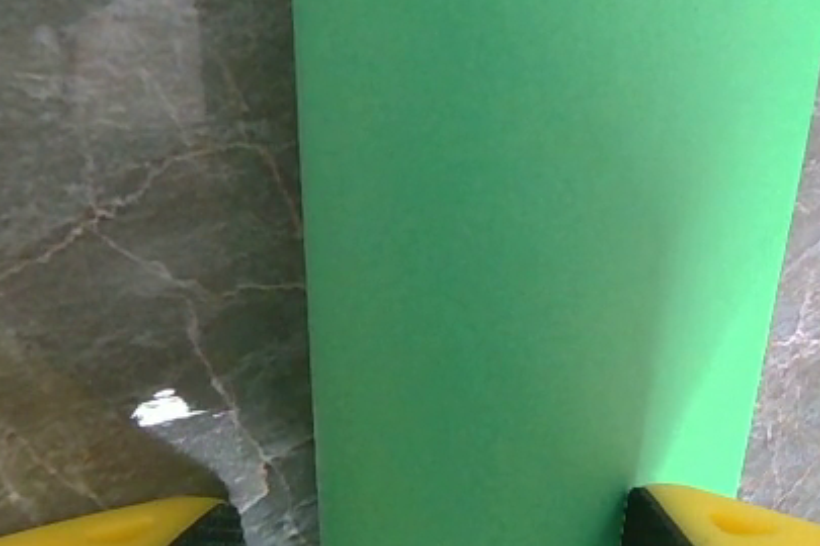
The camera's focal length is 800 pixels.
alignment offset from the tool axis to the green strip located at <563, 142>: Right: 1.3 centimeters, then up: 4.7 centimeters
